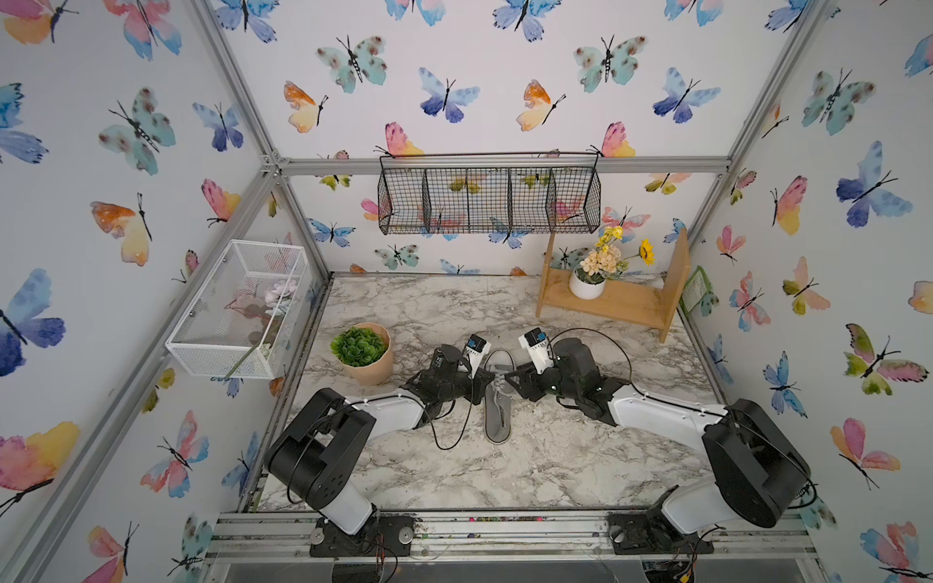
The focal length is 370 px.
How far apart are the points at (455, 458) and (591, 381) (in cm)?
38.2
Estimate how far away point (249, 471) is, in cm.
88.1
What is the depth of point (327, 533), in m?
0.752
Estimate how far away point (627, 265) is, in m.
1.011
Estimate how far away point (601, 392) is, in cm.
65.7
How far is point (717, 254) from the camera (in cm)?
104.4
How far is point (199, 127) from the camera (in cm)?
75.0
